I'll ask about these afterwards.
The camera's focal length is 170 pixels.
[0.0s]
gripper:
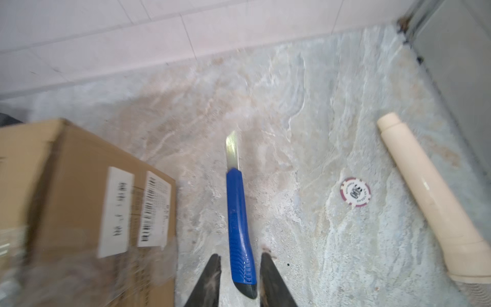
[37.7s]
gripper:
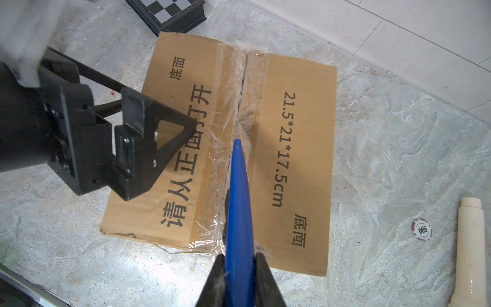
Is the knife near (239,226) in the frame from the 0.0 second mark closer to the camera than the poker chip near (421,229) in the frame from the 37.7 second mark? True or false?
True.
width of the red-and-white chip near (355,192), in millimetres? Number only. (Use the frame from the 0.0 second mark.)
42
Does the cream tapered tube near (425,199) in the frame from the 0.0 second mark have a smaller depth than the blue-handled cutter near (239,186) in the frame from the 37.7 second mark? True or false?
False.
